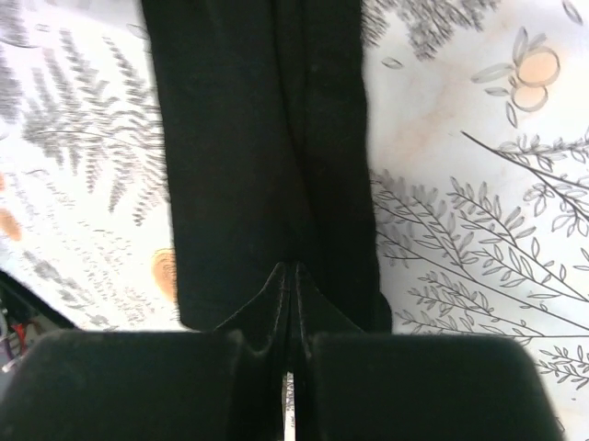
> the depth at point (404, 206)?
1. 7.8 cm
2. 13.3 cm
2
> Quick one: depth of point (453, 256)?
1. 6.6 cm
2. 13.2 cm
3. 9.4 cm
2
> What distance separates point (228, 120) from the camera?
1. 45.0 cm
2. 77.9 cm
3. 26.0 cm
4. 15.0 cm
4
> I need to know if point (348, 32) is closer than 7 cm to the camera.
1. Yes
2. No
2
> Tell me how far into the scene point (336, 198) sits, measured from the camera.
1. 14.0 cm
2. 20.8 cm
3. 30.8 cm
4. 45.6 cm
1
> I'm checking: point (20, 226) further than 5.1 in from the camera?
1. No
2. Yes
2
